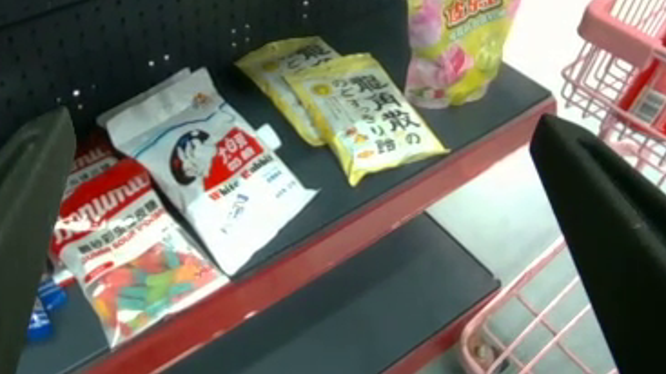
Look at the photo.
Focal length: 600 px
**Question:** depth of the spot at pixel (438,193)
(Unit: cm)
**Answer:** 72.1 cm

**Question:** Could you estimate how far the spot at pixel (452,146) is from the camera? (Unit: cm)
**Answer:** 72.8 cm

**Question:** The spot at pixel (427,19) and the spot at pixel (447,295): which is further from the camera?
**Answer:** the spot at pixel (447,295)

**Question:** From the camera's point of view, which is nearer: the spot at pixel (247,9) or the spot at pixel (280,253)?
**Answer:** the spot at pixel (280,253)

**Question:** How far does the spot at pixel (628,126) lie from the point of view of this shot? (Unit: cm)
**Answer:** 63.4 cm

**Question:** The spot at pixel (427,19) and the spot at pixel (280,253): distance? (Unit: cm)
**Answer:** 31.8 cm

